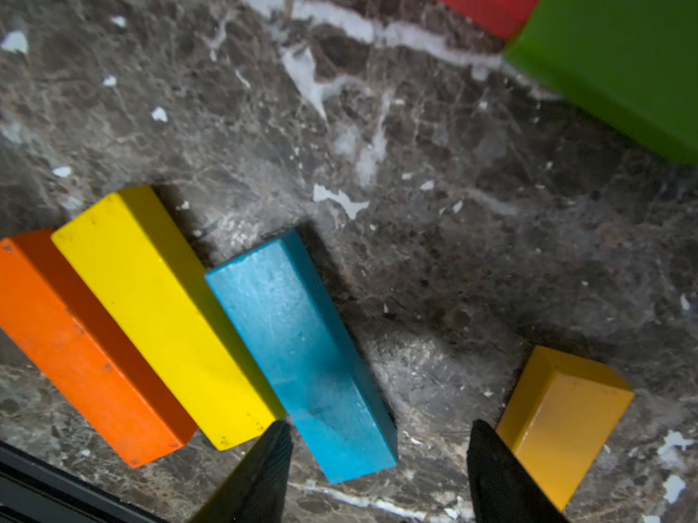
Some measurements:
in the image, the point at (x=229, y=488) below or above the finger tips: Below.
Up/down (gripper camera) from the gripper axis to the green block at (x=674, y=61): Up.
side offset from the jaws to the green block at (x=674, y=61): Right by 71 mm.
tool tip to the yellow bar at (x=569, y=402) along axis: 8 mm.
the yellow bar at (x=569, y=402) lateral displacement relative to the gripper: Right by 64 mm.
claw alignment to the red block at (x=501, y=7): Right by 28 mm, then up by 105 mm.
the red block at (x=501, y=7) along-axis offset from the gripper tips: 24 mm.
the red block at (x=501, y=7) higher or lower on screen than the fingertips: Higher.
